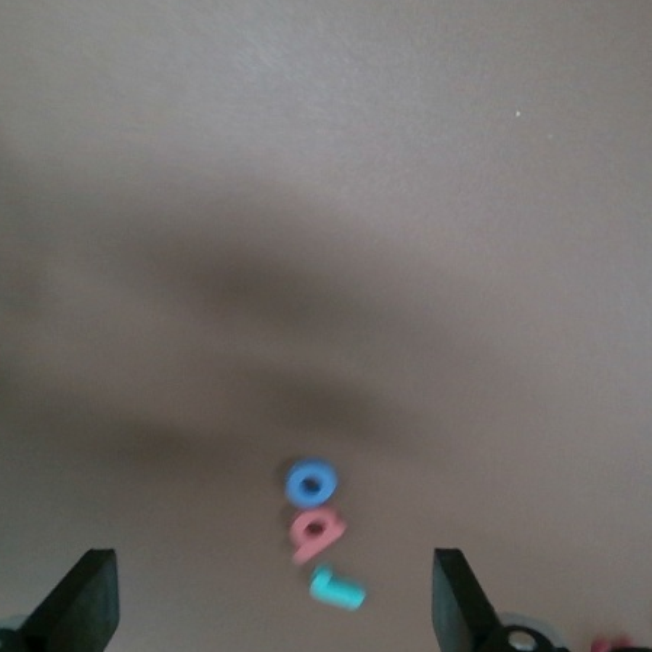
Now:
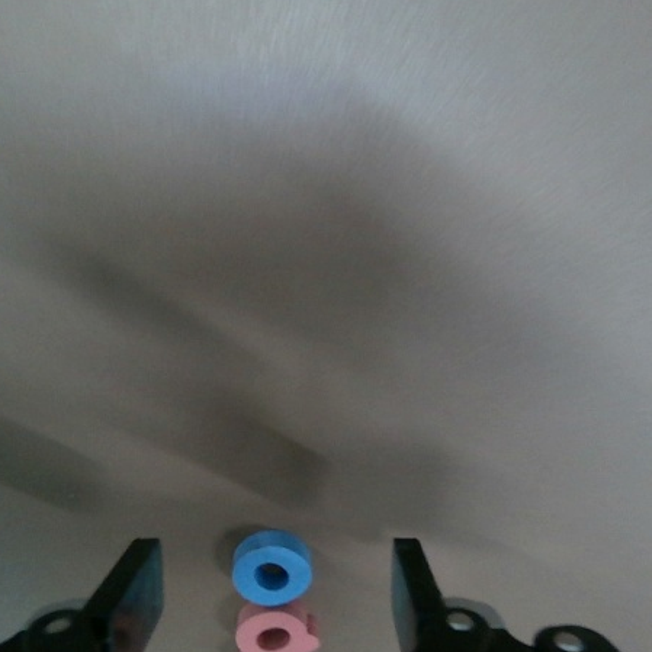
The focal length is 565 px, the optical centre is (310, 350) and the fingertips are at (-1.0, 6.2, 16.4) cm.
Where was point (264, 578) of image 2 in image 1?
[305, 489]
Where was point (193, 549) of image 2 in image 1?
[260, 475]
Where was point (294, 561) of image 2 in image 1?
[324, 475]
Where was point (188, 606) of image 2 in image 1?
[258, 514]
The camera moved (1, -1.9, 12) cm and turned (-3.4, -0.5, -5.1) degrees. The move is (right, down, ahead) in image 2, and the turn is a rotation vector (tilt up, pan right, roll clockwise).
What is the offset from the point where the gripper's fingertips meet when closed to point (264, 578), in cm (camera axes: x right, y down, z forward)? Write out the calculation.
Match in image 1: (305, 489)
Lens distortion: small
Corrected for the turn = (305, 489) rotated by (3.4, 0.5, 5.1) degrees = (299, 453)
Disparity in y = 453 - 578 = -125 px
Pixels from centre = 453 - 350 = 103 px
Depth = (focal length * move down - pixels from centre * move ahead) / disparity = (565 * (-1.9) - 103 * 12) / (-125) = (-1073.5 - 1236) / (-125) = -2309.5 / (-125) = 18.5 cm
Right of the camera = (x - centre x) * depth / focal length = (264 - 310) * 18.5 / 565 = -1.5 cm
Down from the camera = (y - centre y) * depth / focal length = (578 - 350) * 18.5 / 565 = 7.5 cm
Offset = (right, down, depth) - fingertips = (-1.5, 7.5, 18.5) - (-1.0, 6.2, 16.4) = (-0.5, 1.3, 2.1) cm
Is that point where the fingertips would close? no
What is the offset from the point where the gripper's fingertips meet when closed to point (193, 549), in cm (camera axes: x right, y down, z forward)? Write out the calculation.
Match in image 1: (260, 475)
Lens distortion: small
Corrected for the turn = (260, 475) rotated by (3.4, 0.5, 5.1) degrees = (256, 436)
Disparity in y = 436 - 549 = -113 px
Pixels from centre = 436 - 350 = 86 px
Depth = (focal length * move down - pixels from centre * move ahead) / disparity = (565 * (-1.9) - 86 * 12) / (-113) = (-1073.5 - 1032) / (-113) = -2105.5 / (-113) = 18.6 cm
Right of the camera = (x - centre x) * depth / focal length = (193 - 310) * 18.6 / 565 = -3.9 cm
Down from the camera = (y - centre y) * depth / focal length = (549 - 350) * 18.6 / 565 = 6.6 cm
Offset = (right, down, depth) - fingertips = (-3.9, 6.6, 18.6) - (-1.0, 6.2, 16.4) = (-2.9, 0.4, 2.2) cm
Is that point where the fingertips would close? no
